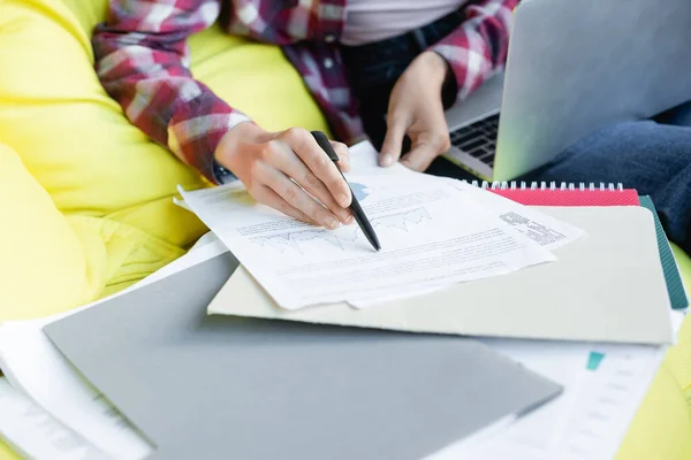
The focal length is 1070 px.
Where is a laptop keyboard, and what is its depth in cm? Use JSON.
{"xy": [478, 139], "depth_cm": 109.2}
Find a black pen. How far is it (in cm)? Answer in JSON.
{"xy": [354, 200], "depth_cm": 76.4}
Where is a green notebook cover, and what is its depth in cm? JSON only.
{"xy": [667, 261], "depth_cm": 70.9}
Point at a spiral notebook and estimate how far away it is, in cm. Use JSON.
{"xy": [597, 199], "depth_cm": 80.6}
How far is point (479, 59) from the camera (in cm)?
105.8
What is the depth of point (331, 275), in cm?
70.9
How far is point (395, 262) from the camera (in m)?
0.72
